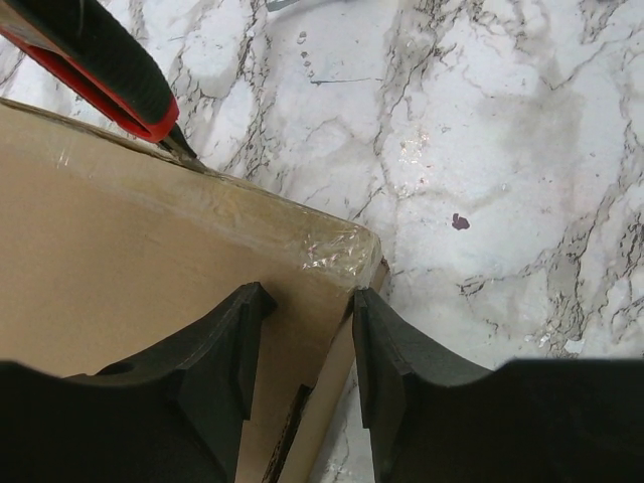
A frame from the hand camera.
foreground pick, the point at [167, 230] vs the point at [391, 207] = The point at [167, 230].
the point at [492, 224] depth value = 0.198 m.
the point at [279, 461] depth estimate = 0.133 m.
